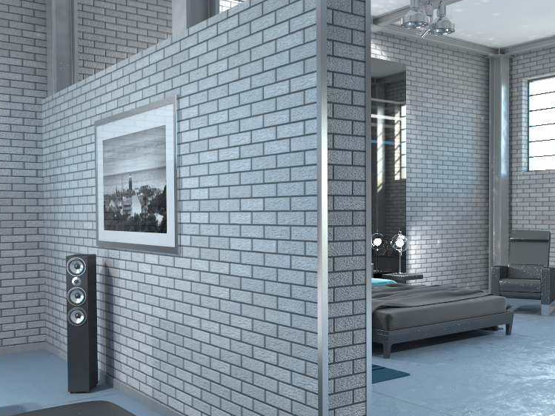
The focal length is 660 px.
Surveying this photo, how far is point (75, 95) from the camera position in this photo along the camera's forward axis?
19.3 ft

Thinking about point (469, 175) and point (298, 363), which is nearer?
point (298, 363)

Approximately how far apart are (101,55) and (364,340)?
5062 mm

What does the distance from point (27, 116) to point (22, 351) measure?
7.63 ft

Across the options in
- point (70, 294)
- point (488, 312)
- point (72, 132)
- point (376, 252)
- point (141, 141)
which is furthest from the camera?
point (376, 252)

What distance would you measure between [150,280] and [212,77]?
155 cm

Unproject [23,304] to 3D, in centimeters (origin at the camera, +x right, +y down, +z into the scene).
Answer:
(-251, 96, 661)

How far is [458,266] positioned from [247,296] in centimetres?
742

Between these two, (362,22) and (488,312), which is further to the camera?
(488,312)

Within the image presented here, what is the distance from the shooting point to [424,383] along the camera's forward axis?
511 centimetres

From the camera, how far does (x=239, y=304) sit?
3.63m

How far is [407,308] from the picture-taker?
250 inches

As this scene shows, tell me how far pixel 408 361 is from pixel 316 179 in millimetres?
3373

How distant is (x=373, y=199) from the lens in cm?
908

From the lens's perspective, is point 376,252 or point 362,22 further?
point 376,252

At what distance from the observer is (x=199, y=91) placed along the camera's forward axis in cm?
400

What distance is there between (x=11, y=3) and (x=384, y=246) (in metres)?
5.46

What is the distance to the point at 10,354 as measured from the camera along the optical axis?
21.3 ft

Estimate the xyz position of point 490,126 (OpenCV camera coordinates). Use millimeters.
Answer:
(3477, -1340, 10623)

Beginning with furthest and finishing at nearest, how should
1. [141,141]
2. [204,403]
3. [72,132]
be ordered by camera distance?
[72,132] > [141,141] > [204,403]

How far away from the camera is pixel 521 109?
10484mm

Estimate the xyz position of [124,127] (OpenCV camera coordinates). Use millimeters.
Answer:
(-1118, -589, 4926)

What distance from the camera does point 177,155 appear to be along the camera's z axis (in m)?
4.22
